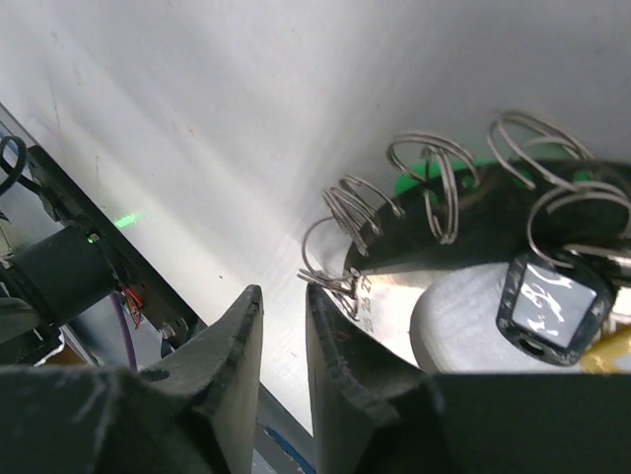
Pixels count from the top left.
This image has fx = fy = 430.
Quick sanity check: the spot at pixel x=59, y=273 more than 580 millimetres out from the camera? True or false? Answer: False.
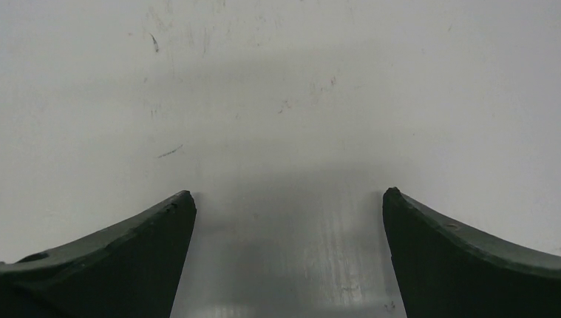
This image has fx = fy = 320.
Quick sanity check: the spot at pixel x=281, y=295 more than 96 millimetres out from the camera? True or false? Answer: True.
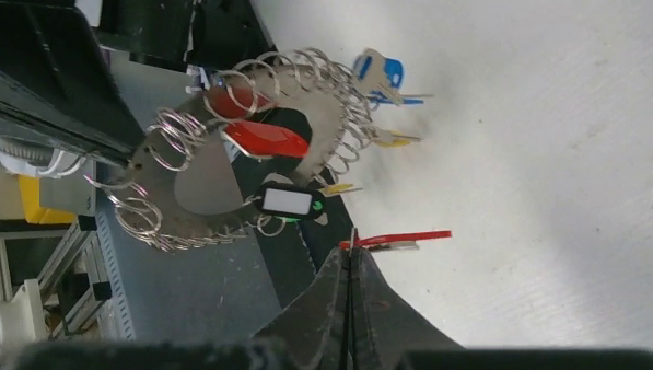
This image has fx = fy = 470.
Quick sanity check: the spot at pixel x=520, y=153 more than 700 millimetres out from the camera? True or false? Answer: False.
